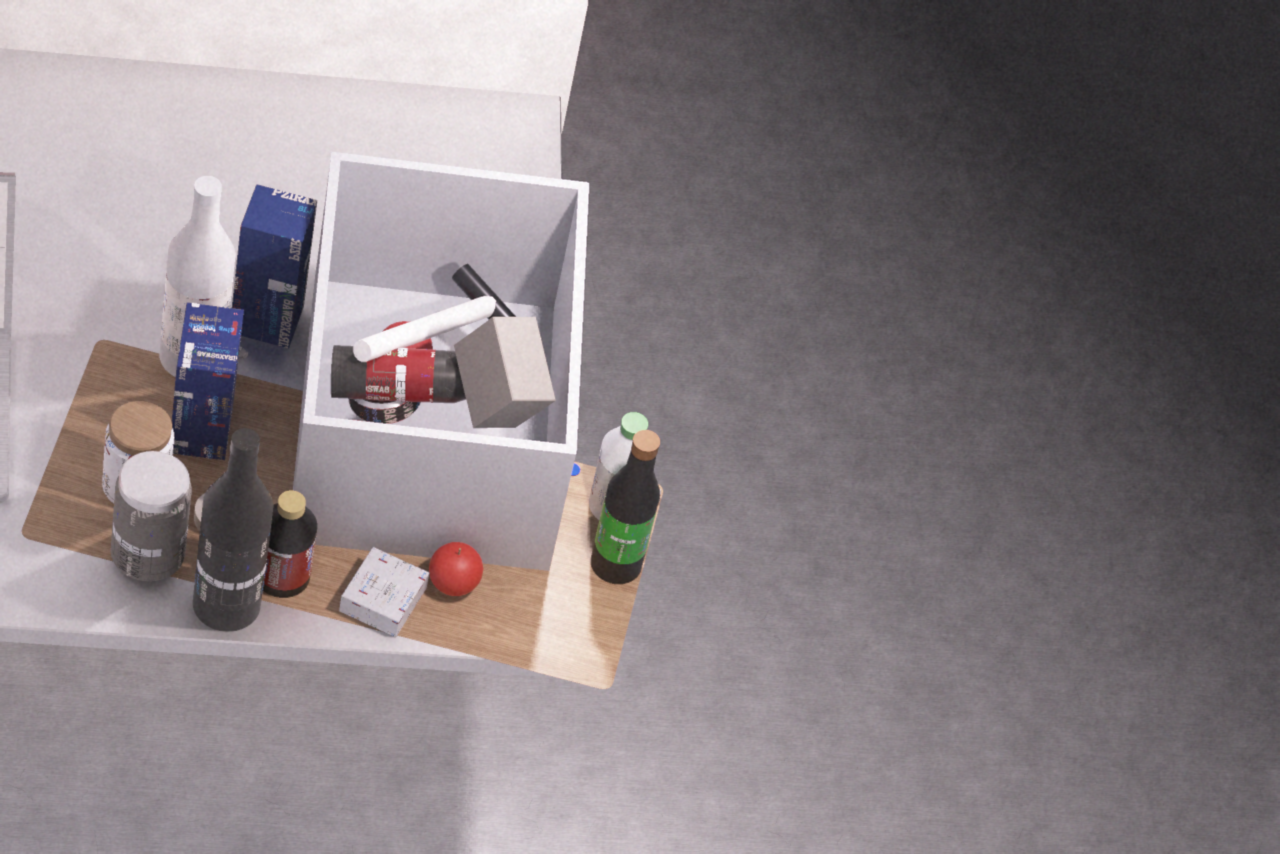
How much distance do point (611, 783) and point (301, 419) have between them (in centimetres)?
92.6

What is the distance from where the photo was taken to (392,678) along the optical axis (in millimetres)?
5109

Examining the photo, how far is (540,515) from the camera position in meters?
4.296

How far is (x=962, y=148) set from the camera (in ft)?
19.250

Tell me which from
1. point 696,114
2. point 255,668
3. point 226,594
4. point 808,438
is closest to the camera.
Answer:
point 226,594

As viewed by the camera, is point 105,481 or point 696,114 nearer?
point 105,481

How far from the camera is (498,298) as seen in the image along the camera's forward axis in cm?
449.9

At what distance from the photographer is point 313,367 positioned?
4226 millimetres

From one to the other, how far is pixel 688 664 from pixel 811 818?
282 millimetres

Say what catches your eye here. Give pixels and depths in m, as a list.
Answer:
- bottle (196,268): 4.318 m

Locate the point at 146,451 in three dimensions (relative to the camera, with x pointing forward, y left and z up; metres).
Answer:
(4.257, 0.548, -0.027)

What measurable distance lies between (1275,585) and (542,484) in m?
1.562

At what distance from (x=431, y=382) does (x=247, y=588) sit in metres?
0.316

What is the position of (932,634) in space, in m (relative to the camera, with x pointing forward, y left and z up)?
(5.289, -0.403, -0.286)

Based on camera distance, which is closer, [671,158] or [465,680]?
[465,680]

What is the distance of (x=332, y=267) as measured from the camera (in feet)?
14.988

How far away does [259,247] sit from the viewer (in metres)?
4.392

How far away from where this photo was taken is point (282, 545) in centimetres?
422.3
